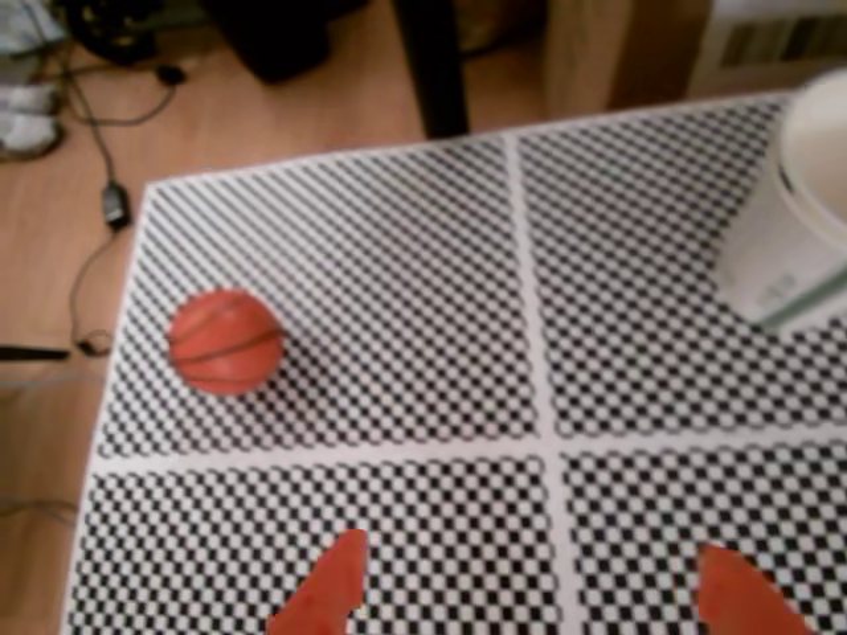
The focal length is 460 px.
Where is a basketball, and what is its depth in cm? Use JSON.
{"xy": [226, 341], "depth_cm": 23.2}
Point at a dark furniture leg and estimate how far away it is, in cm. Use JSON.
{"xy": [430, 68], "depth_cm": 27.9}
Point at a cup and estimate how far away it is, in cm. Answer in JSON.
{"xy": [801, 213], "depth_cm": 17.8}
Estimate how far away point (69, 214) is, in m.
1.020
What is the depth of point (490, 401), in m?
0.257
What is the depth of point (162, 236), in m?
0.322
